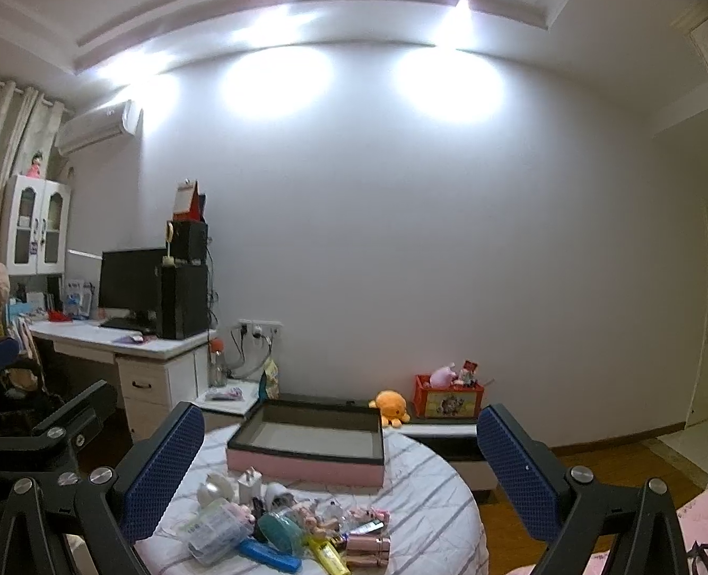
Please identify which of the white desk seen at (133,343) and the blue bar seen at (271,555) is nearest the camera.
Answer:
the blue bar
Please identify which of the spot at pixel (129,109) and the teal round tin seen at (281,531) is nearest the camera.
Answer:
the teal round tin seen at (281,531)
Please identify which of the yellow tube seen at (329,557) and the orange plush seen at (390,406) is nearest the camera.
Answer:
the yellow tube
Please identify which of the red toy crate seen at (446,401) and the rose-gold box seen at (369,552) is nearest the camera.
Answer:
the rose-gold box
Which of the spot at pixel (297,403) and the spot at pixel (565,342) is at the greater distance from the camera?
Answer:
the spot at pixel (565,342)
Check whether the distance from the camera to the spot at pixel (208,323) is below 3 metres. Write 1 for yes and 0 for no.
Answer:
1
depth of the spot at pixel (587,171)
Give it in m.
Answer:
~1.61 metres
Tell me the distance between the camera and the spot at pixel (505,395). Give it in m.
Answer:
~1.66 metres
